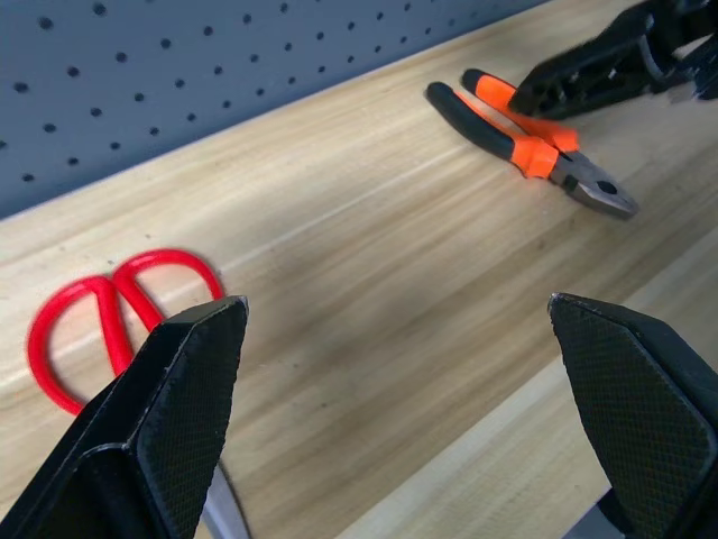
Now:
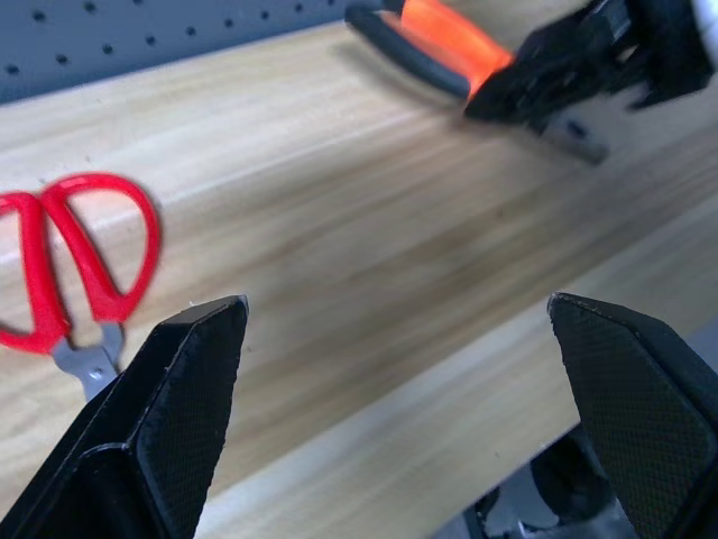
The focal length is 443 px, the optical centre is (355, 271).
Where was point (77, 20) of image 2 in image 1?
[128, 110]
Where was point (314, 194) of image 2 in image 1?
[362, 246]
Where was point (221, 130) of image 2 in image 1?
[266, 194]
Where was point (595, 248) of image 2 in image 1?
[639, 268]
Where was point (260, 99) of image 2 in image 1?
[298, 159]
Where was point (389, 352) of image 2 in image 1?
[456, 393]
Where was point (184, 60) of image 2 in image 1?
[221, 130]
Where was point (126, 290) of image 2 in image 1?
hidden
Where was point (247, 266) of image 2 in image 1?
[309, 323]
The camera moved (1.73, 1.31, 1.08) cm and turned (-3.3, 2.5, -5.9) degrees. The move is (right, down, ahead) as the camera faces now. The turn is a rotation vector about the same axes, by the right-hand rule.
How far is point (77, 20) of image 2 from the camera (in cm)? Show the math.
Match in image 1: (128, 110)
Lens distortion: small
With the camera's turn undone = (128, 110) rotated by (3.3, -2.5, 5.9) degrees = (117, 51)
Parallax in x = 117 − 77 = 40 px
Pixels from centre = 117 − 355 = -238 px
Depth = (focal length × move right − pixels from centre × move ahead) ÷ parallax = (443 × 1.73 − (-238) × 1.08) ÷ 40 = (766.39 − (-257.04)) ÷ 40 = 1023.43 ÷ 40 = 25.6 cm
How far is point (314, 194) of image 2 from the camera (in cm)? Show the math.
Match in image 1: (362, 246)
Lens distortion: small
With the camera's turn undone = (362, 246) rotated by (3.3, -2.5, 5.9) degrees = (347, 220)
Parallax in x = 347 − 314 = 33 px
Pixels from centre = 347 − 355 = -8 px
Depth = (focal length × move right − pixels from centre × move ahead) ÷ parallax = (443 × 1.73 − (-8) × 1.08) ÷ 33 = (766.39 − (-8.64)) ÷ 33 = 775.03 ÷ 33 = 23.5 cm
